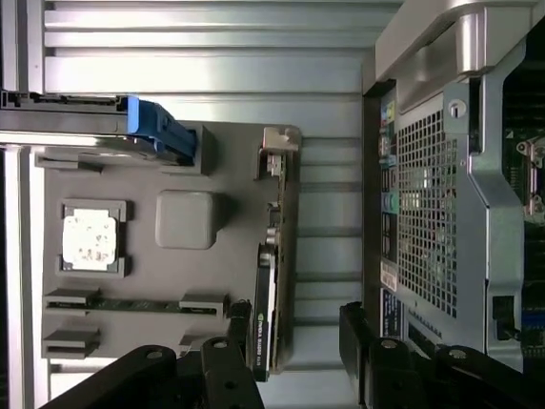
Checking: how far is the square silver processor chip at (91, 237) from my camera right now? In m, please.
0.307 metres
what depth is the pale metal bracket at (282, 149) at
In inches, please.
8.1 inches
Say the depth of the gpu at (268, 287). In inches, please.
9.8 inches
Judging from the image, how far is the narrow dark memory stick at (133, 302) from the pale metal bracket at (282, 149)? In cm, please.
19.9 centimetres
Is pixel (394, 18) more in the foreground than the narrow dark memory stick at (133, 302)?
yes
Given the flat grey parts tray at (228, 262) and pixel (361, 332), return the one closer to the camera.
pixel (361, 332)
